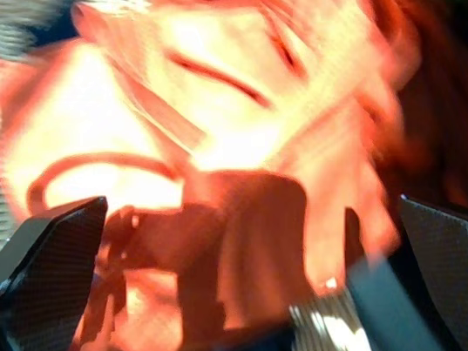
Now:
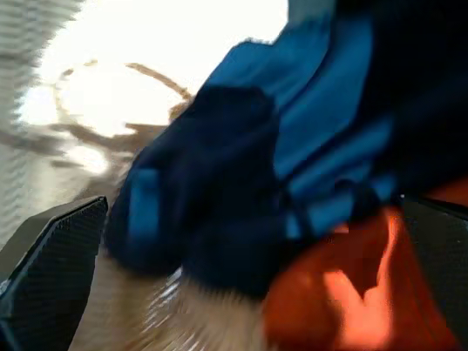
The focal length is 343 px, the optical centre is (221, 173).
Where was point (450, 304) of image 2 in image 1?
on the gripper
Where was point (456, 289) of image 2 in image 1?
on the gripper
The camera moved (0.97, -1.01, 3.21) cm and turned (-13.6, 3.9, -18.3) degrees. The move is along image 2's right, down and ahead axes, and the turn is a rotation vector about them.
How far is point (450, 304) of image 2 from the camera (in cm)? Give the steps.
In image 1: it moves with the camera, so can't triangulate
Depth by eye: about 8.4 cm
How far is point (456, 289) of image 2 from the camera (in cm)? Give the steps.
In image 1: it moves with the camera, so can't triangulate
Depth by eye: about 8.2 cm
